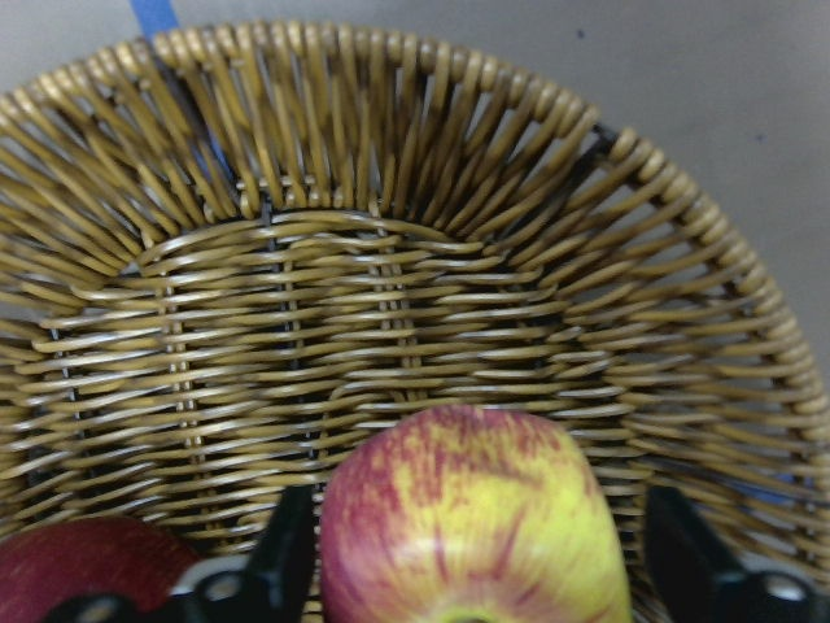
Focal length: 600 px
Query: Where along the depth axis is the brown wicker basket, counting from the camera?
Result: around 15.9 cm
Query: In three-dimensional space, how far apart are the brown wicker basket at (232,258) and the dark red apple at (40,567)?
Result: around 8.2 cm
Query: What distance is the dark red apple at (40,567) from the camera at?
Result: around 13.0 cm
